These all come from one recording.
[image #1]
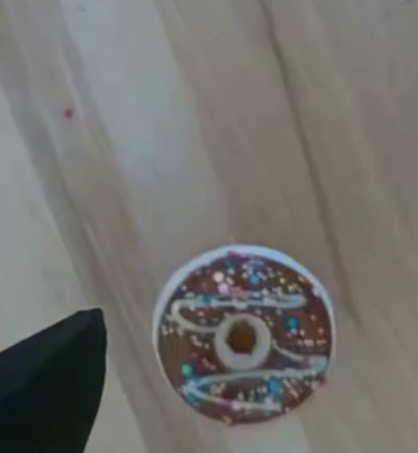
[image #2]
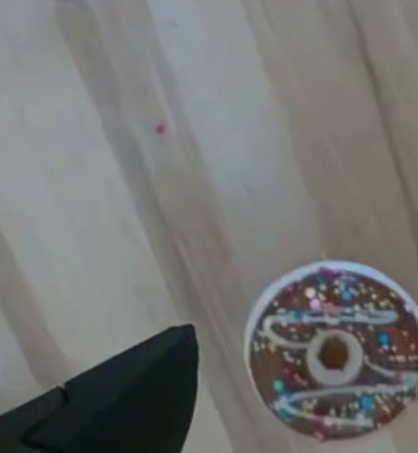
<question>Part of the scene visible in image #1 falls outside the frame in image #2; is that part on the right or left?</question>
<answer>right</answer>
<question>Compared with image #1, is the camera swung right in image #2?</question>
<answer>no</answer>
